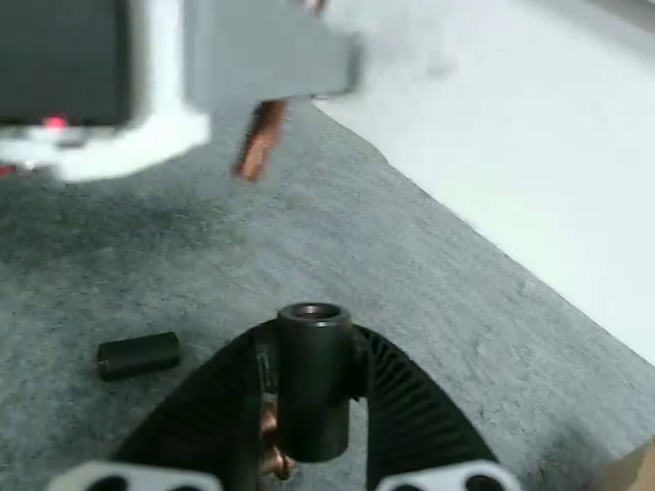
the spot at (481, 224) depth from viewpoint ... 48 centimeters
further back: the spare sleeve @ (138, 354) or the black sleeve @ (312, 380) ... The spare sleeve
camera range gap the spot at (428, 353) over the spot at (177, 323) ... 6 centimeters
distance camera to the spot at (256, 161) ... 13 centimeters
